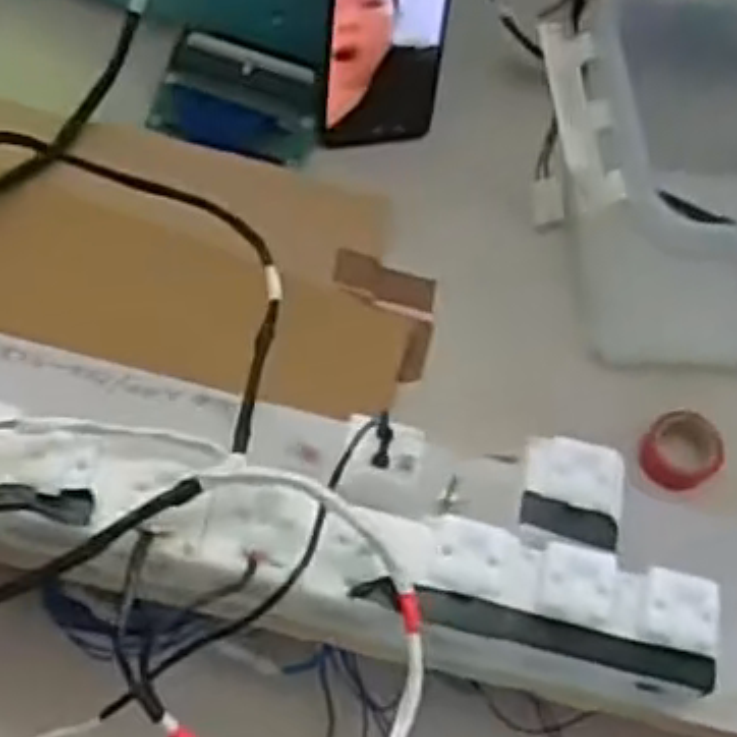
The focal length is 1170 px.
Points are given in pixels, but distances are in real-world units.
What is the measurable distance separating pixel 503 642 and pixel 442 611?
3.0 cm

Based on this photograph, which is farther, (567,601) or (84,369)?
(84,369)

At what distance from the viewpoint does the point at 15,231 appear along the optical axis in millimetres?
723

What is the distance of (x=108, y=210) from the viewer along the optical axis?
746 mm

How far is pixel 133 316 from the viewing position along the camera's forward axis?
77.3 centimetres

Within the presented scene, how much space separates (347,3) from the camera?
2.401 ft

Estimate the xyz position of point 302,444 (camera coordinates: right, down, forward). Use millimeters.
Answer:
(-33, 38, 577)

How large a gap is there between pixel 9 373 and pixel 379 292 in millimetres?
251

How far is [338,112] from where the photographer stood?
0.776 m

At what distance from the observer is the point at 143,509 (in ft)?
1.588

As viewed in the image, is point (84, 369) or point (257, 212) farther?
point (257, 212)

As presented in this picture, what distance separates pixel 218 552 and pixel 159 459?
49 mm

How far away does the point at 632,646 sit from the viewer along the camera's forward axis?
0.497 meters

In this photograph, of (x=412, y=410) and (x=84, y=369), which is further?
(x=412, y=410)

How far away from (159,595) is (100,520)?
4.7cm

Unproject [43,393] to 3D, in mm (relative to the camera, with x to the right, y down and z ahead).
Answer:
(-156, 12, 555)

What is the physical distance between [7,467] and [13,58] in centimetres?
42.9

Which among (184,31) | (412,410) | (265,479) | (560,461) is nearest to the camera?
(265,479)

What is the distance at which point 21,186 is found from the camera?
0.715 meters

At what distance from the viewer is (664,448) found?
697 mm

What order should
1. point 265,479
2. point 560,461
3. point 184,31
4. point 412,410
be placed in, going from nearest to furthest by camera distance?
point 265,479
point 560,461
point 412,410
point 184,31

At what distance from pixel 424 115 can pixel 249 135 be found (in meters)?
0.117

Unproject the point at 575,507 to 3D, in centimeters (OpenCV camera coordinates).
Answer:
(9.3, 6.3, 53.1)
